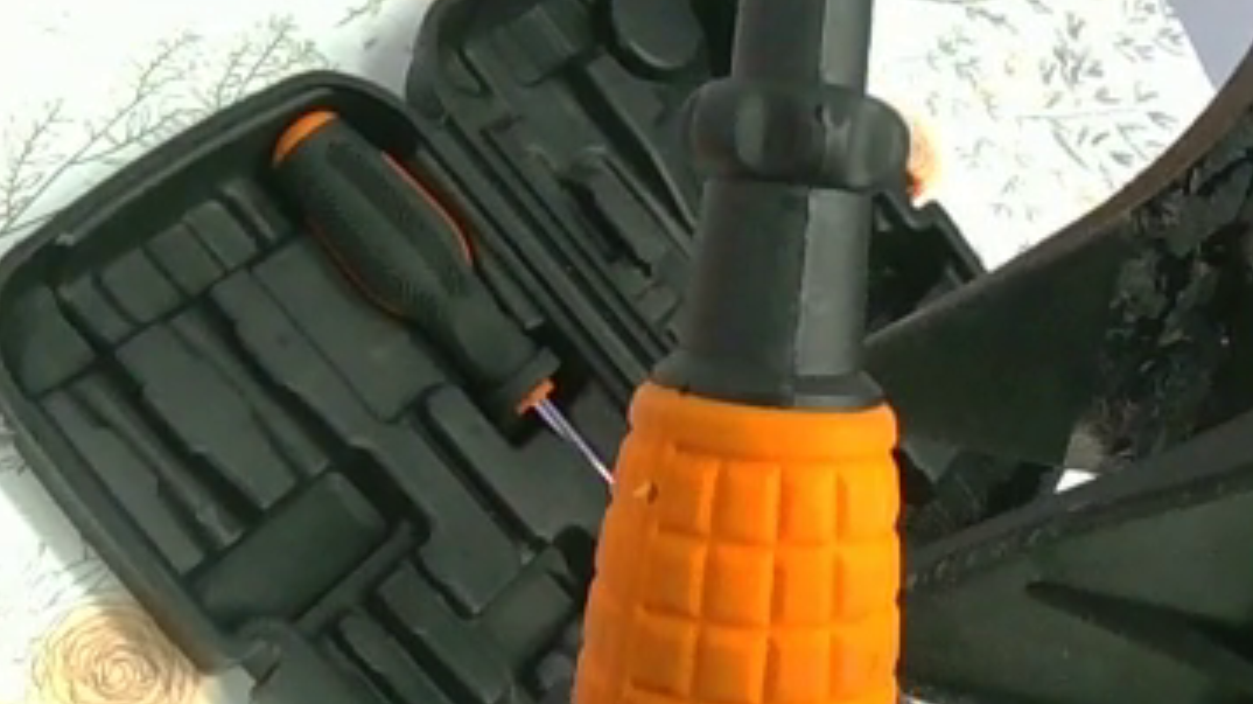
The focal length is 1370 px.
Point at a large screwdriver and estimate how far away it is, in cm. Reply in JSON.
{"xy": [740, 642], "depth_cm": 9.8}
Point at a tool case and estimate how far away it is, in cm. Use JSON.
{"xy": [260, 446], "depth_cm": 33.8}
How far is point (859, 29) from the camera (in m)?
0.097
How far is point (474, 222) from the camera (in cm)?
38.4
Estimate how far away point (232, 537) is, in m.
0.335
